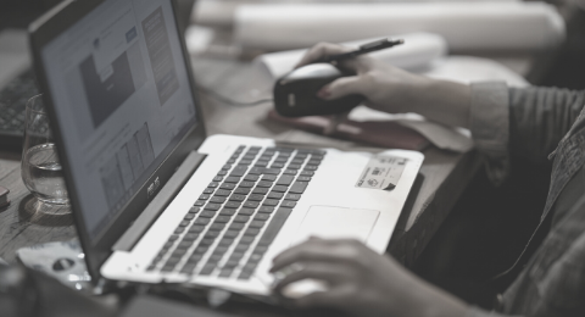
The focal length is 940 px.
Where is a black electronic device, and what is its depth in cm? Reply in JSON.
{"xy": [307, 89], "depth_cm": 120.7}
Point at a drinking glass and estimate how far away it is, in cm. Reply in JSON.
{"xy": [42, 156], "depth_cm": 105.5}
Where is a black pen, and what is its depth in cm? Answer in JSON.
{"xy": [363, 50], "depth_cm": 122.1}
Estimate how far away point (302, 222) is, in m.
0.994
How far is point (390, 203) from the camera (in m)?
1.029
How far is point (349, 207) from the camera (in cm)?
101.9
